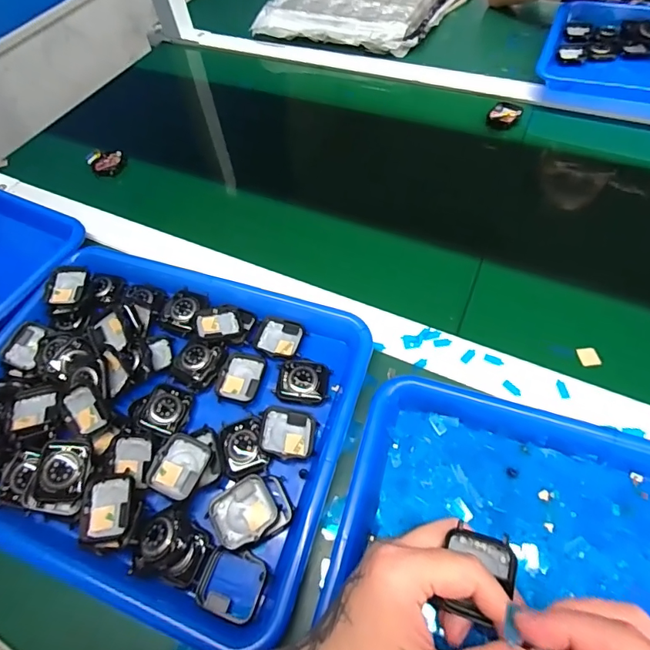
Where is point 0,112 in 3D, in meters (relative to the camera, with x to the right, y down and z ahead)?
(-0.799, -0.526, 1.013)

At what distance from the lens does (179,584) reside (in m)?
0.32

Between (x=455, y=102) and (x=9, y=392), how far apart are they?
60.9cm

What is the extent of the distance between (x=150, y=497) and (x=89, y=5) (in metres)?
1.39

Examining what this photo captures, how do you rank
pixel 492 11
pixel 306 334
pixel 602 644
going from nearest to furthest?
pixel 602 644, pixel 306 334, pixel 492 11

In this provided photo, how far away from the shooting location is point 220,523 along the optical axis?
1.088ft

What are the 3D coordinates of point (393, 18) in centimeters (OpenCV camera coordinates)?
(10.7, -47.5, 62.6)

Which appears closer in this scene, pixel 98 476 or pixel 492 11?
pixel 98 476

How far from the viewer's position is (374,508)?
0.34 m

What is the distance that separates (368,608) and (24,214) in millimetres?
544

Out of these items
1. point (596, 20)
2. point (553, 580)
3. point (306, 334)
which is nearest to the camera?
point (553, 580)

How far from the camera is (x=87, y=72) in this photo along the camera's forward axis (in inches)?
47.63

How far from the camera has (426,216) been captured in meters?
1.28

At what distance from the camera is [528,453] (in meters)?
0.35

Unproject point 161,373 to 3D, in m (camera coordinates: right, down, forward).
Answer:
(-0.144, 0.039, 0.396)

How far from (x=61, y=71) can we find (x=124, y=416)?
3.950 ft

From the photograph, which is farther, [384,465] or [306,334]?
[306,334]

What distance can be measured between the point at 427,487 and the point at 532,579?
0.267 feet

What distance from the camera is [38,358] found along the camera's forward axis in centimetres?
40.0

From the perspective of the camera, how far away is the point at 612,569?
1.034 feet

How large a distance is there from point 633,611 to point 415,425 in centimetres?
16.4

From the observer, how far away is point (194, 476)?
35.0cm

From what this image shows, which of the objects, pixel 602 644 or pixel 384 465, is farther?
pixel 384 465
